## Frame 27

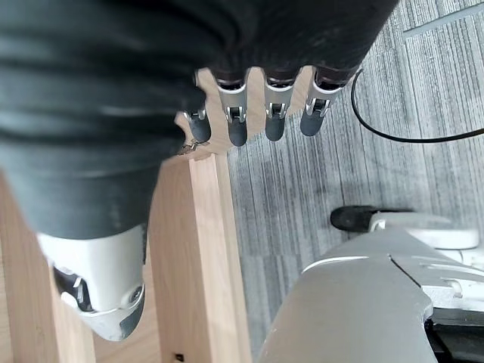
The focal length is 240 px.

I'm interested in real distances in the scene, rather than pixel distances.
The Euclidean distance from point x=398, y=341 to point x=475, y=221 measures 0.583 meters.
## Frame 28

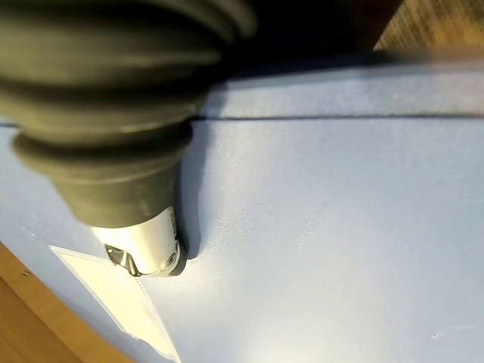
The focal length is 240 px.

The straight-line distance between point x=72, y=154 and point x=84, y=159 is 0.004 meters.
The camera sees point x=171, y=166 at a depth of 0.075 meters.
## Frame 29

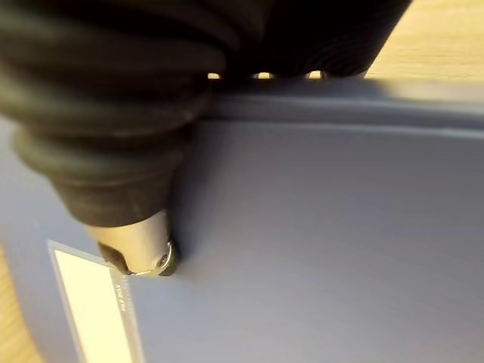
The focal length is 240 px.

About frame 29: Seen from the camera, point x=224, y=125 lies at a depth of 0.085 meters.
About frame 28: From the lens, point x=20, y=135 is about 0.066 meters away.
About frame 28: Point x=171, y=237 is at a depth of 0.110 meters.
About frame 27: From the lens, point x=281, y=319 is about 0.115 meters away.
